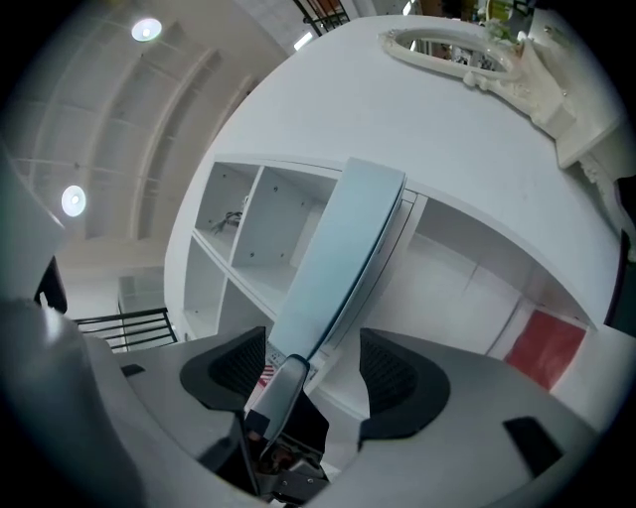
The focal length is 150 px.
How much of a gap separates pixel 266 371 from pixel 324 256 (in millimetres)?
514

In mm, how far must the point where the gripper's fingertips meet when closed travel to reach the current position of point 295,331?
69

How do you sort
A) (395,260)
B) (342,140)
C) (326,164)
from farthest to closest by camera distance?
(342,140)
(326,164)
(395,260)

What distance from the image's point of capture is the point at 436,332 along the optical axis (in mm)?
333

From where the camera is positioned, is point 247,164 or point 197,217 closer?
point 247,164

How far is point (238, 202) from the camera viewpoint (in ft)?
1.914

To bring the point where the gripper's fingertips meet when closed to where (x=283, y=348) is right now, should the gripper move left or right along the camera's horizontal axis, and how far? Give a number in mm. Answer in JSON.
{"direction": "left", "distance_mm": 34}

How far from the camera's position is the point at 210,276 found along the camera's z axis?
25.13 inches

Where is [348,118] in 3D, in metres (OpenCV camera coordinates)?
(0.122, -0.524, 0.455)

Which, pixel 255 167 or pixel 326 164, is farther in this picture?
pixel 255 167

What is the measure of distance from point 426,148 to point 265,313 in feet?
2.073

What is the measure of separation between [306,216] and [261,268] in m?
0.235

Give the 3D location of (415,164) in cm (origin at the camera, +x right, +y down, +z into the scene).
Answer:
(29.3, -26.7, 35.7)

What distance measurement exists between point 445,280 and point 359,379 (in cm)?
42.7

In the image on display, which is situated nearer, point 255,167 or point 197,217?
point 255,167

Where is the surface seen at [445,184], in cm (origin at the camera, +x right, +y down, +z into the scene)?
(36.1, -19.7, 32.1)

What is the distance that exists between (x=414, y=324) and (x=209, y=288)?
87.4cm

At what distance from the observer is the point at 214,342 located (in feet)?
0.188

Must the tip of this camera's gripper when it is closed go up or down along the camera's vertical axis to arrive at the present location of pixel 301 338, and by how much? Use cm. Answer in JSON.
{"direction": "down", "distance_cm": 4.4}

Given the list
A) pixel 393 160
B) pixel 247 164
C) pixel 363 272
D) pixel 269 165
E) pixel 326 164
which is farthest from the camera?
pixel 393 160

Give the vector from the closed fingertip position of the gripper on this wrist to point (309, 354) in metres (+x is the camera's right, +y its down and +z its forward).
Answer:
(-0.001, 0.063, 0.048)

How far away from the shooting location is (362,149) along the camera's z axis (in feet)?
1.414

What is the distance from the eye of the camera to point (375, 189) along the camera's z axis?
0.123 m

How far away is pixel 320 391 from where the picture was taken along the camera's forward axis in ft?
1.577

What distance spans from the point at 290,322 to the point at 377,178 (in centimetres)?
17.7

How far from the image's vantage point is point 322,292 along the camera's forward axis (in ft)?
0.481

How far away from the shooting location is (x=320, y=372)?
24.1 centimetres
